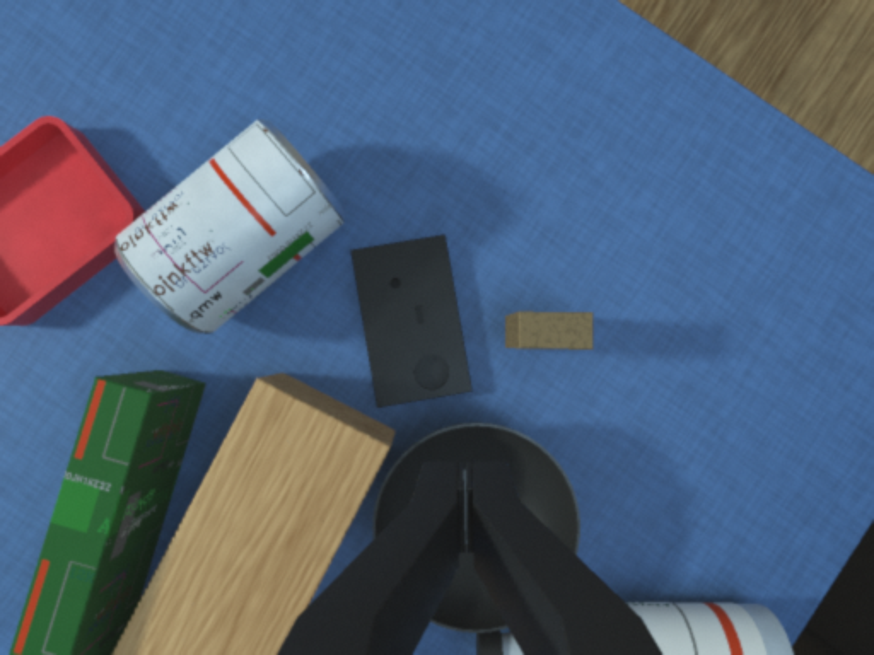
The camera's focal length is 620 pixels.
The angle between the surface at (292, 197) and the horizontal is 28°.
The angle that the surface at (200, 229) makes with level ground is 2°.
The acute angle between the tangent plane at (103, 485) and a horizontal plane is 0°.
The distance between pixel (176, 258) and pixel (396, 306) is 13.0 centimeters.
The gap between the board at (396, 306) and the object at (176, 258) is 1.8 centimeters.
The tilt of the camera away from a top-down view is 2°.
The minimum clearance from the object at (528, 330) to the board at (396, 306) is 2.6 centimeters.
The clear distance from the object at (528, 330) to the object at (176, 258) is 11.3 centimeters.
